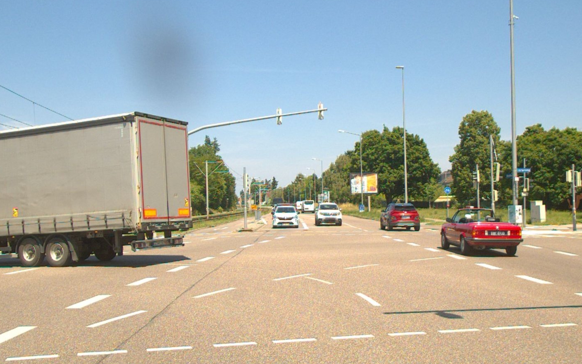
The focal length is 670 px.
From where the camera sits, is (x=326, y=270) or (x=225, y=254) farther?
(x=225, y=254)

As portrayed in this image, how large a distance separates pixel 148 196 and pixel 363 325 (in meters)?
9.93

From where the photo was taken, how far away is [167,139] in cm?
1800

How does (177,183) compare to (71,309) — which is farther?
(177,183)

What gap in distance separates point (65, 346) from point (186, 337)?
52.0 inches

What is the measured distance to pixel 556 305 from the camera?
392 inches

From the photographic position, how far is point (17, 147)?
18888 millimetres

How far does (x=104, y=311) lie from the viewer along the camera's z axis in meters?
9.87

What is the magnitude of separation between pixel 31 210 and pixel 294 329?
12718 millimetres

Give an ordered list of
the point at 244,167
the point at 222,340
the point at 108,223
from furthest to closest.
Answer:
the point at 244,167
the point at 108,223
the point at 222,340

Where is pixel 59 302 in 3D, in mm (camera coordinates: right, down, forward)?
(-3857, 1904, 11060)

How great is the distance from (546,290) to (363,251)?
10242 millimetres

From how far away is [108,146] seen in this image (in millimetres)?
17512

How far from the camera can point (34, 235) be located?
1864 centimetres

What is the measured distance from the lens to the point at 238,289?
38.9ft

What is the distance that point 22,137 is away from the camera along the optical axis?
19.0 metres

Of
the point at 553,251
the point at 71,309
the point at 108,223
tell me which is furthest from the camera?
the point at 553,251

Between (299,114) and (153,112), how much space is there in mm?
19664

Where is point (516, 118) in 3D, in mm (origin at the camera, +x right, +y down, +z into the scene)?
(11501, -3112, 34225)

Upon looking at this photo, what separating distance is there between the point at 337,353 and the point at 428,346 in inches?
40.8

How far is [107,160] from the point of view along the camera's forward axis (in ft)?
57.5

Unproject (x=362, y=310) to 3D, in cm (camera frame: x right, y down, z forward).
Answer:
(105, 180, 975)

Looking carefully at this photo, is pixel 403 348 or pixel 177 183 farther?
pixel 177 183
